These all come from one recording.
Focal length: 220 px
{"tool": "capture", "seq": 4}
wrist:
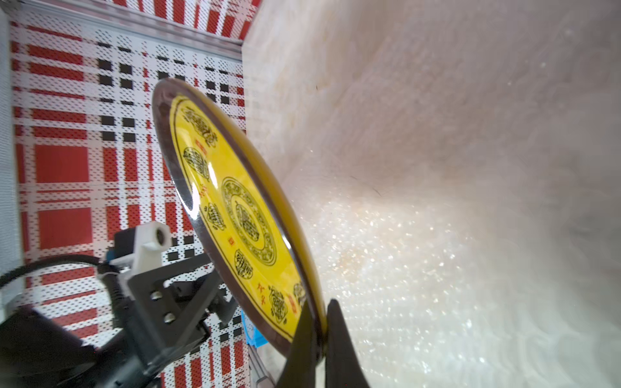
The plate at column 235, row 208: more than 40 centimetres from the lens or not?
no

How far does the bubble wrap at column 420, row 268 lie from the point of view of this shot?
16.6 centimetres

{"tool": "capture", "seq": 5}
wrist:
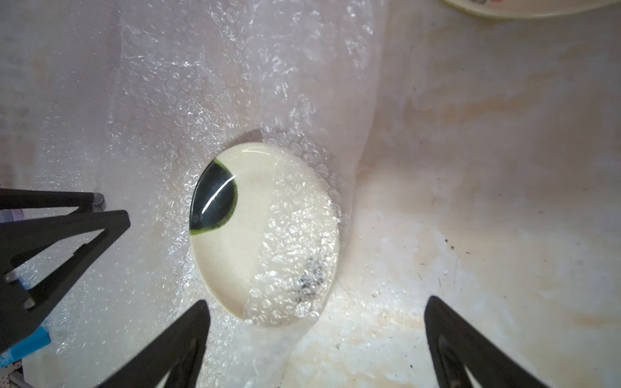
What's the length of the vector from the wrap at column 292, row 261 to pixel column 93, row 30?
37.8 centimetres

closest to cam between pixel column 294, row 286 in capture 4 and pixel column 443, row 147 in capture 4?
pixel column 294, row 286 in capture 4

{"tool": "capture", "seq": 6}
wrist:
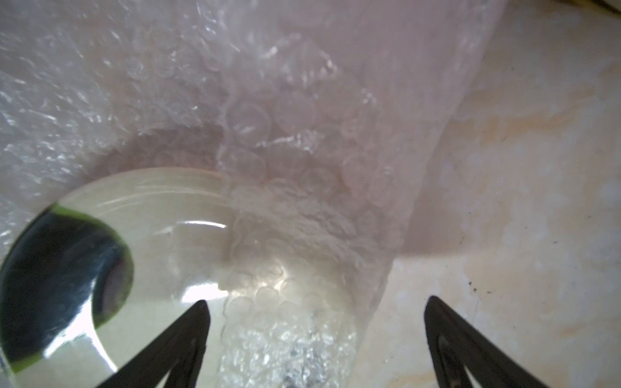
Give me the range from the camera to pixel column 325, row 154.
10.7 centimetres

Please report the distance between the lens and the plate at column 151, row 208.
10.3 centimetres

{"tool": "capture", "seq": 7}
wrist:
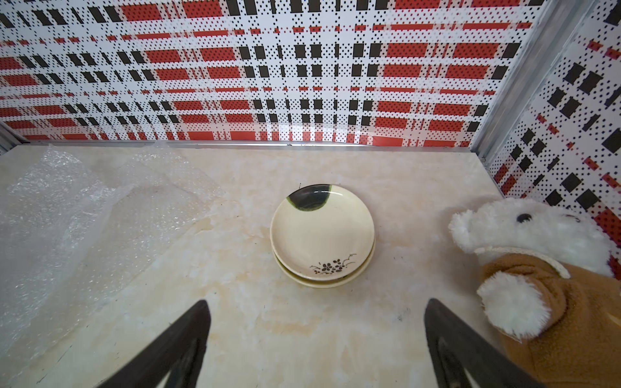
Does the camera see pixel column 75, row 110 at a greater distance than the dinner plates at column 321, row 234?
yes

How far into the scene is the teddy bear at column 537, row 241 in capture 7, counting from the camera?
22.4 centimetres

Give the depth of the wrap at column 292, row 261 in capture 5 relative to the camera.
19.3 centimetres

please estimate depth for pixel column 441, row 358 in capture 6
8.7 centimetres

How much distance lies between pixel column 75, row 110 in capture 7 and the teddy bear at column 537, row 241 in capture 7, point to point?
93.0 centimetres

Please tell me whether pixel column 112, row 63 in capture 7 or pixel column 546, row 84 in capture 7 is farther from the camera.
pixel column 112, row 63 in capture 7

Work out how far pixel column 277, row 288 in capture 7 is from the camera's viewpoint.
29.8 centimetres

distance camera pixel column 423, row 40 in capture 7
38.0 centimetres

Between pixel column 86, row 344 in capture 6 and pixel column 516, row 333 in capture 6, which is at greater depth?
pixel column 516, row 333 in capture 6

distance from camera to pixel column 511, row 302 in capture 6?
13.6 centimetres

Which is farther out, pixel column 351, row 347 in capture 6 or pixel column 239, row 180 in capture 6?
pixel column 351, row 347 in capture 6

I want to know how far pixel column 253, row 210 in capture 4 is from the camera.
13.5 centimetres

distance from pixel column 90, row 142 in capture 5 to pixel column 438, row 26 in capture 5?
41.2 centimetres

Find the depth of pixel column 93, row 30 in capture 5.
28.1 centimetres

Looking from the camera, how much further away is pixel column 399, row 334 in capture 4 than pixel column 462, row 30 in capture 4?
4.7 centimetres

